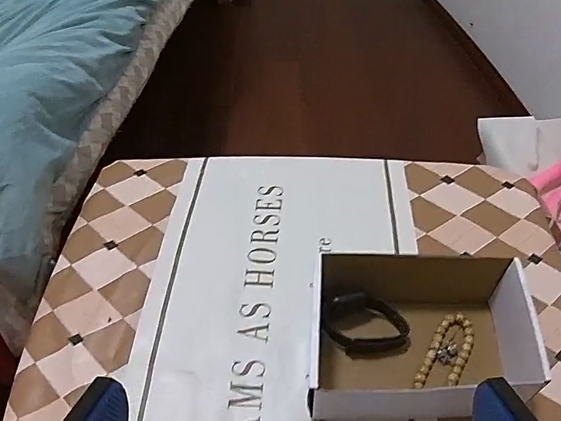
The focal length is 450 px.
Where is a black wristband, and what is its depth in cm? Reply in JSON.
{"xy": [340, 306], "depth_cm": 38.5}
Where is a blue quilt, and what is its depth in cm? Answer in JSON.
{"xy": [12, 33], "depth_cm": 65.9}
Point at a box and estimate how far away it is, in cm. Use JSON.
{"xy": [425, 289], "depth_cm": 39.9}
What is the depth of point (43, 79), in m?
0.488
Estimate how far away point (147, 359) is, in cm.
38.1
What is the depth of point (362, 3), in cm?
210.9
